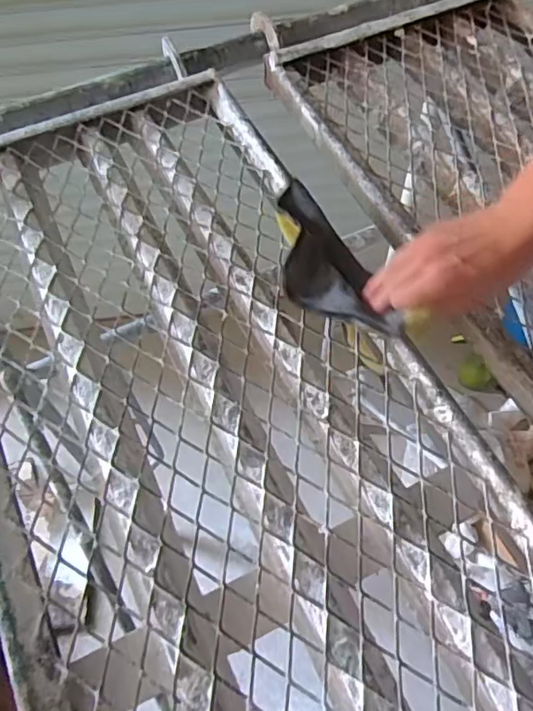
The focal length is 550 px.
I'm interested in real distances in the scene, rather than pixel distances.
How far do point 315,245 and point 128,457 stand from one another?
27.3 centimetres

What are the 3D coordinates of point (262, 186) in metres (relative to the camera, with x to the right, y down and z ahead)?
(-0.005, -0.193, 0.633)

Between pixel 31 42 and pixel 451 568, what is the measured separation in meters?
0.73

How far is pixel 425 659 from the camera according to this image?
1.359 ft

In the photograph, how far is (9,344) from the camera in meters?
0.53

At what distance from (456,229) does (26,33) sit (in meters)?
0.55

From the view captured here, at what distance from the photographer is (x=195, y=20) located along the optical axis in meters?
0.67

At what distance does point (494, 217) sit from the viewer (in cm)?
44.6

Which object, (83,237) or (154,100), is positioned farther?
(154,100)

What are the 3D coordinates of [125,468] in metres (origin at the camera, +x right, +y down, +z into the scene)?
(-0.117, 0.093, 0.460)

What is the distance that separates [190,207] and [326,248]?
16.2cm

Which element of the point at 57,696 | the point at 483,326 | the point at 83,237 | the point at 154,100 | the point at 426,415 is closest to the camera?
the point at 57,696

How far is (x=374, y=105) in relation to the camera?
715 millimetres

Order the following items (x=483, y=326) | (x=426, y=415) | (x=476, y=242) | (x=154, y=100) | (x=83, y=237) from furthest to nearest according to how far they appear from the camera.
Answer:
(x=154, y=100), (x=83, y=237), (x=483, y=326), (x=426, y=415), (x=476, y=242)

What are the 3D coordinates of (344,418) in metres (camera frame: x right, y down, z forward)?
(0.067, 0.055, 0.481)

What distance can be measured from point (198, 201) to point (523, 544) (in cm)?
45.8

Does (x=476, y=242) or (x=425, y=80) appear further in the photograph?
(x=425, y=80)

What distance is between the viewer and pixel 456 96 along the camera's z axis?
28.58 inches

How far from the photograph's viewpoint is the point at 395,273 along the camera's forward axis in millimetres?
486

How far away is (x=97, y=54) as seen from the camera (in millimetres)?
702

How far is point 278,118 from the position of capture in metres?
0.89

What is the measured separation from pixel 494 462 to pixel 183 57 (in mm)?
648

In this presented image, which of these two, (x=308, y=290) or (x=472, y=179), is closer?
(x=308, y=290)
